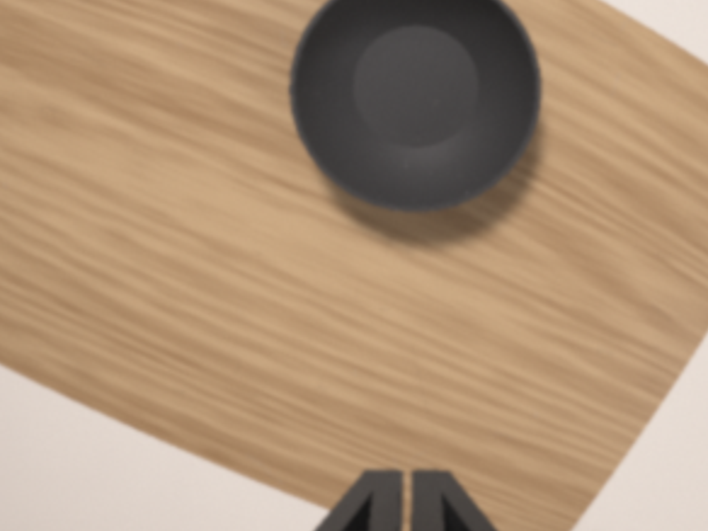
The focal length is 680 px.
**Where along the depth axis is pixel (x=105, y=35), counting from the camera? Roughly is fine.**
375 mm

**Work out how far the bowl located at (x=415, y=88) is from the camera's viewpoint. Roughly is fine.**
366 mm

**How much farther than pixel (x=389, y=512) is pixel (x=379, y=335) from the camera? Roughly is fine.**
332 mm

